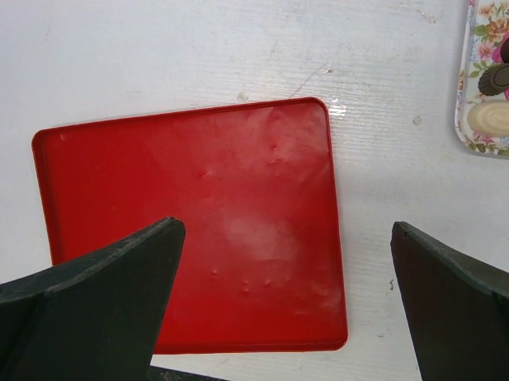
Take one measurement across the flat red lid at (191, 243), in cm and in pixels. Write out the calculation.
Real size ≈ 20.8 cm
Opposite edges: (178, 112), (203, 353)
Size in pixels = √((203 − 178)² + (353 − 112)²) = 242 px
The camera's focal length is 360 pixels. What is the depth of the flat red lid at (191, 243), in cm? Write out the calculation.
Depth = focal length × real size / size in pixels = 360 × 20.8 / 242 = 30.9 cm
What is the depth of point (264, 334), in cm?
30.1
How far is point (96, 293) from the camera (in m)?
0.09
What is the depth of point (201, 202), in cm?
29.7
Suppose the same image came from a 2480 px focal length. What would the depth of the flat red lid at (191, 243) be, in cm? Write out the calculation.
Depth = focal length × real size / size in pixels = 2480 × 20.8 / 242 = 213.2 cm
